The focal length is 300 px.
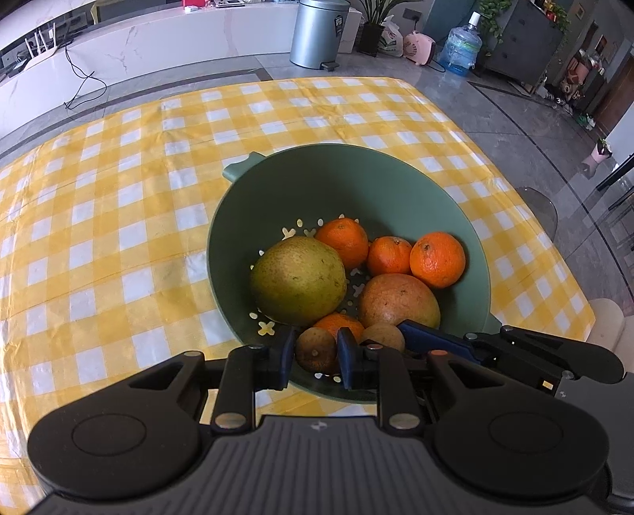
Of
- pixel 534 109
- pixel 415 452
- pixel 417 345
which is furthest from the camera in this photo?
pixel 534 109

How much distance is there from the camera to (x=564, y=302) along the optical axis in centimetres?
30.7

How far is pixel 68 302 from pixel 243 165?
0.208 meters

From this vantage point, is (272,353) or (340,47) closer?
(272,353)

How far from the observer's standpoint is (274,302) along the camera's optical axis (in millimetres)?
195

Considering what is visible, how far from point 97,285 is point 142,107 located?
11.61 inches

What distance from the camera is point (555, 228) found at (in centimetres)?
62.8

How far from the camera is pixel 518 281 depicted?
1.001ft

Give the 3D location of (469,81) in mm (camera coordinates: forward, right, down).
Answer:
(1788, 1207, -1453)

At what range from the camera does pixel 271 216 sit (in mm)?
234

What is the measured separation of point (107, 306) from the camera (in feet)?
0.687

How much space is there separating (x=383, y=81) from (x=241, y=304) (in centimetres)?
51.6

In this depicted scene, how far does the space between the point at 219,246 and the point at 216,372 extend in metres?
0.099

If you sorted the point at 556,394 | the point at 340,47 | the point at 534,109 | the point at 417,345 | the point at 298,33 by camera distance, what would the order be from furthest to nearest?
the point at 534,109, the point at 340,47, the point at 298,33, the point at 417,345, the point at 556,394

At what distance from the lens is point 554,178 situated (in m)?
1.343

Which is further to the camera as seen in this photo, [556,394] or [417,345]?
[417,345]

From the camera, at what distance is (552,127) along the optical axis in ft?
6.337

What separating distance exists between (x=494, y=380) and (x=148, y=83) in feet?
5.277

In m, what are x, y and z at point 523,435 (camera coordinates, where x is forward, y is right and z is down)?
(0.046, 0.046, 0.038)

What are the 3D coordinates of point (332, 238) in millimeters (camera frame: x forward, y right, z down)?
(238, 12, -21)

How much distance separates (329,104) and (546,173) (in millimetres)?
1691

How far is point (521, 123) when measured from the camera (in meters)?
1.637

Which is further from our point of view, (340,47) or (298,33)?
(340,47)
